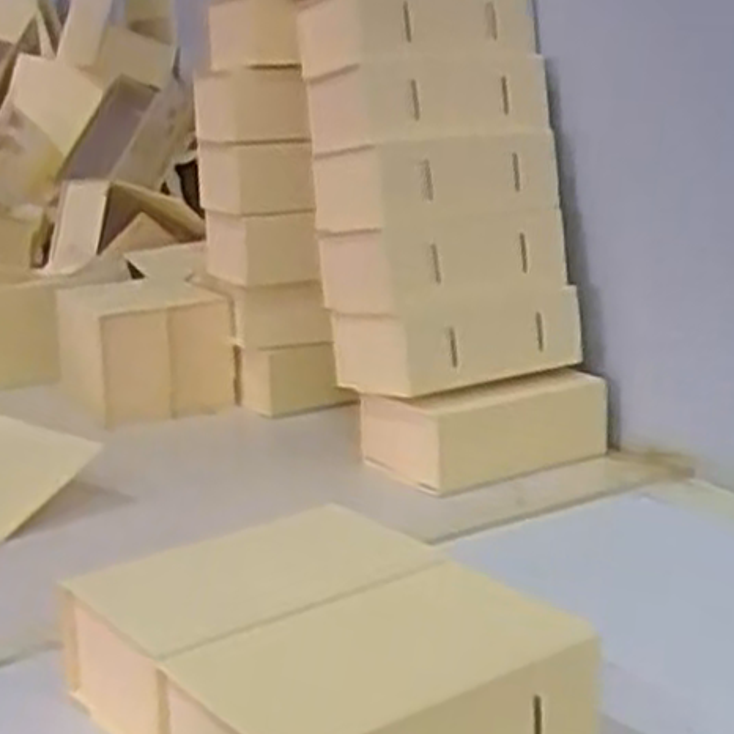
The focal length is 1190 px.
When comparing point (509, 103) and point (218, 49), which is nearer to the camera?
point (509, 103)

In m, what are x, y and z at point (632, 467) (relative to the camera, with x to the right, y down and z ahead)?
(0.201, 0.076, 0.898)

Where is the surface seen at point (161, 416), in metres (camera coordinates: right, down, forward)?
(-0.186, 0.045, 1.086)

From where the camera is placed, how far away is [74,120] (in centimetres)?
161.2

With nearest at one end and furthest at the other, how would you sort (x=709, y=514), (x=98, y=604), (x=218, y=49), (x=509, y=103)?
1. (x=98, y=604)
2. (x=709, y=514)
3. (x=509, y=103)
4. (x=218, y=49)

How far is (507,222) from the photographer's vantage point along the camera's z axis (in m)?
0.883

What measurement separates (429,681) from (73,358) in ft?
2.662

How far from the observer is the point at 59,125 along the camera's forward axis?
163.0cm

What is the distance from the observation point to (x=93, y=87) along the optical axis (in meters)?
1.591

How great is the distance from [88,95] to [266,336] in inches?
26.99

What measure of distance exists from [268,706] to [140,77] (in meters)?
1.304

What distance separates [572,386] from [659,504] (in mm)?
125

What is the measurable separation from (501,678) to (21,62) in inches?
55.43

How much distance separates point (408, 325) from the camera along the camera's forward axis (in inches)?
33.29

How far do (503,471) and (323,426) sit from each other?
21.2 centimetres

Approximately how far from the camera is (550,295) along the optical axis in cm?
89.2

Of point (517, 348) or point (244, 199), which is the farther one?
point (244, 199)

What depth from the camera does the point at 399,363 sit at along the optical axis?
2.764ft

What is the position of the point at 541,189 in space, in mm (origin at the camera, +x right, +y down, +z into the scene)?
(134, -136, 908)

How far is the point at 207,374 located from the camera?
107.8 cm

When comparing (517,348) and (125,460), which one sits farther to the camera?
(125,460)

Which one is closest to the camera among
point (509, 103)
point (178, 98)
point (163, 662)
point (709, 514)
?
point (163, 662)

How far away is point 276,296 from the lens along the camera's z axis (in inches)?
40.57
